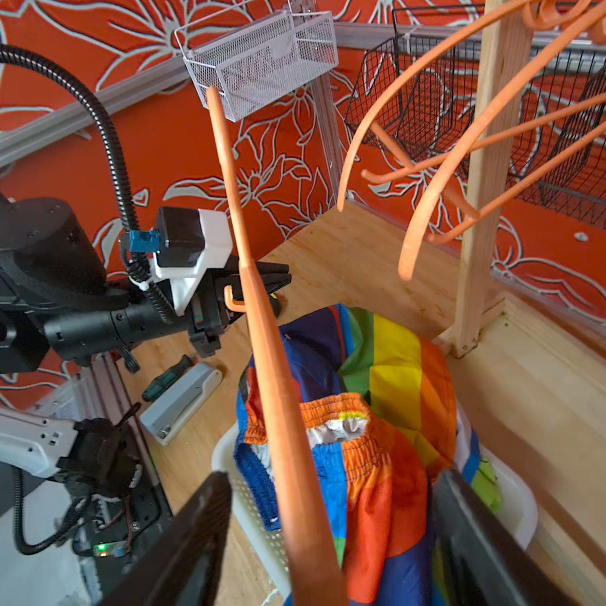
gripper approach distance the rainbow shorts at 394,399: 271 millimeters
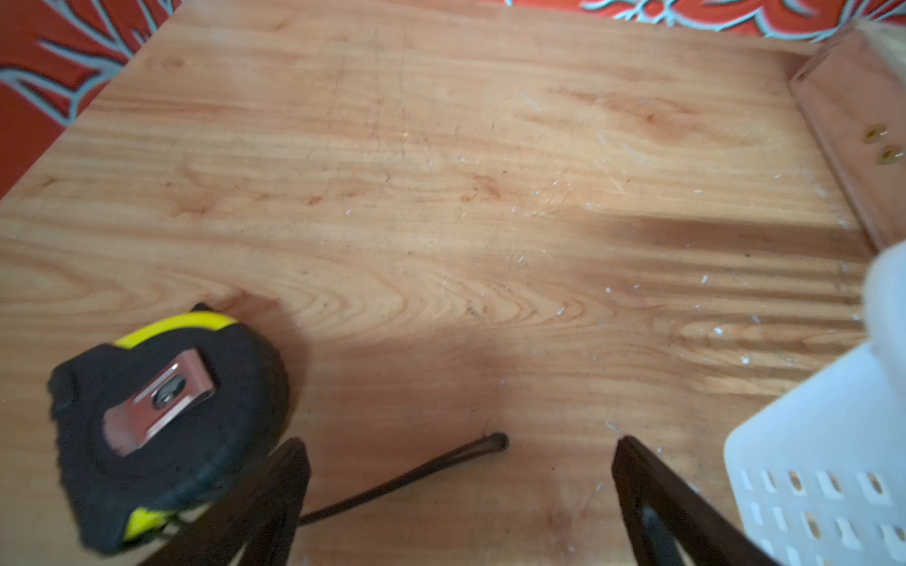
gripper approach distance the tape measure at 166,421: 15 millimeters
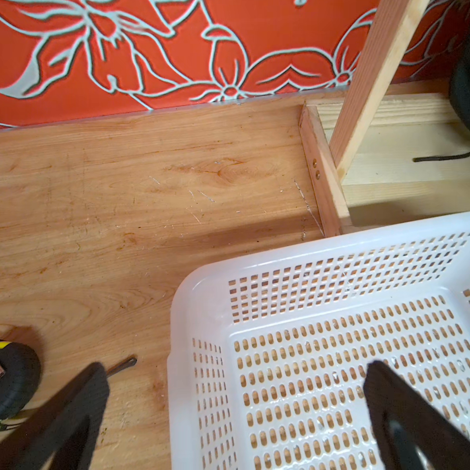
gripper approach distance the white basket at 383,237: 147 millimeters
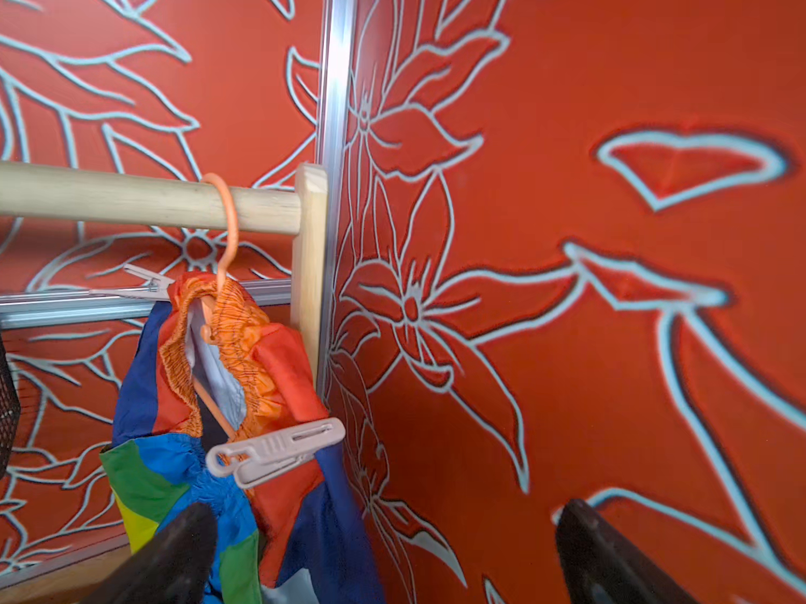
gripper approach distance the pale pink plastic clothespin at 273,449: 67 millimeters
